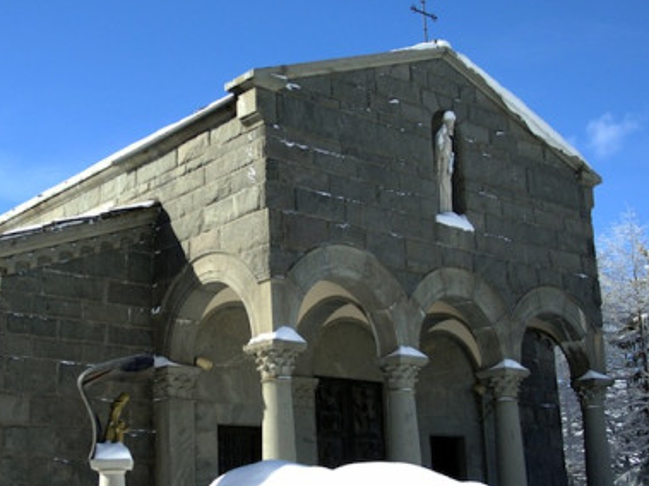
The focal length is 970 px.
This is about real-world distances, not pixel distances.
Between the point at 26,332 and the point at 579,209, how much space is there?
972 centimetres

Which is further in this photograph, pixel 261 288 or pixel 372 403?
pixel 372 403

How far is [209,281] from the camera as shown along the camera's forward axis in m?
12.7

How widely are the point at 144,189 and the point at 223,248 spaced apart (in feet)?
8.23

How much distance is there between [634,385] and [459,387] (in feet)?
33.7

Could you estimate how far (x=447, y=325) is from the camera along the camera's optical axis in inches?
665

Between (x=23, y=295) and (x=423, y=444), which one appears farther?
(x=423, y=444)

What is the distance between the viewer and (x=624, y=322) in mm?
27366

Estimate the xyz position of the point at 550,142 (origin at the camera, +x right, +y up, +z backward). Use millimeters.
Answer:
(3775, 1676, -16863)

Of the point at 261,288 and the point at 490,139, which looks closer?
the point at 261,288

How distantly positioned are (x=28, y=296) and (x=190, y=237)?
234 cm

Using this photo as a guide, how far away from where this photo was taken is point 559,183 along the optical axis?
55.3 ft

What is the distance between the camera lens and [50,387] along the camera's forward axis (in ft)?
40.0

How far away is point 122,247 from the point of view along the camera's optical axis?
13.5 meters

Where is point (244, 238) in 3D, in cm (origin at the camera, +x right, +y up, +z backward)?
(-102, 5, -1228)

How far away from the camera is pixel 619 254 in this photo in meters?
29.2

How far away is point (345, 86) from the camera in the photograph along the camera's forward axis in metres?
13.7

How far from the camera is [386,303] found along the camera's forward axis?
13.2 m

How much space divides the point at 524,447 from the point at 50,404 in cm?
894

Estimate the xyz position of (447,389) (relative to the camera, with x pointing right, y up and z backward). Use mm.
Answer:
(2109, -2524, -16928)

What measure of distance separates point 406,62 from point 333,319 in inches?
164
